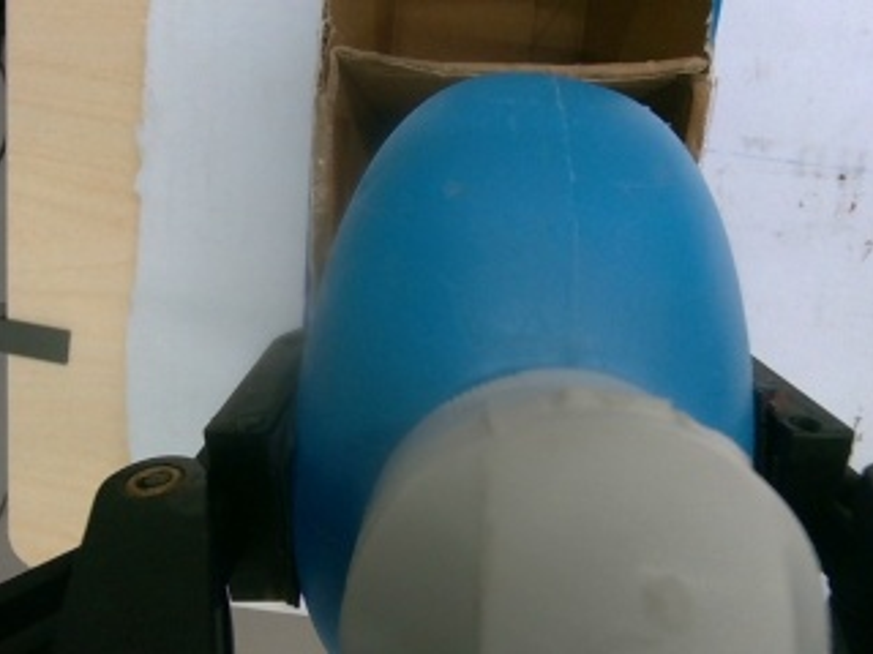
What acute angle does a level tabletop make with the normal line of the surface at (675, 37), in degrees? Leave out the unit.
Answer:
1
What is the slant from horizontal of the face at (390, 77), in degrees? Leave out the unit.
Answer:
87
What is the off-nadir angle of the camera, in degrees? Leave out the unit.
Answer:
10
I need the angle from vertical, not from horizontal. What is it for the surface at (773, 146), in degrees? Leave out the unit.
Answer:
90
